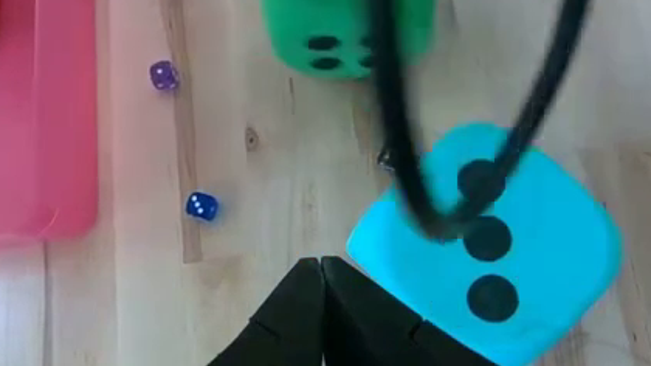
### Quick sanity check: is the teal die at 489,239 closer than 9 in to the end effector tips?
Yes

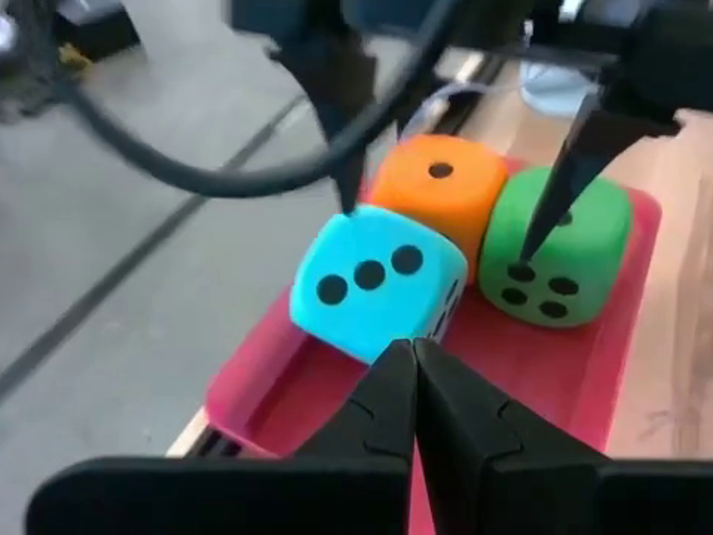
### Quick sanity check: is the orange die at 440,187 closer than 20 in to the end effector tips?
Yes

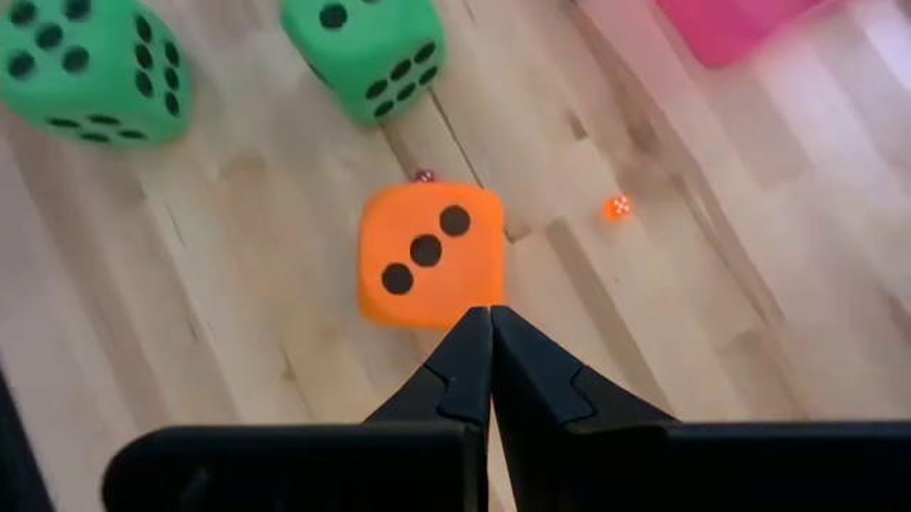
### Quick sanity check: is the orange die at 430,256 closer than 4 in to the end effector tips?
No

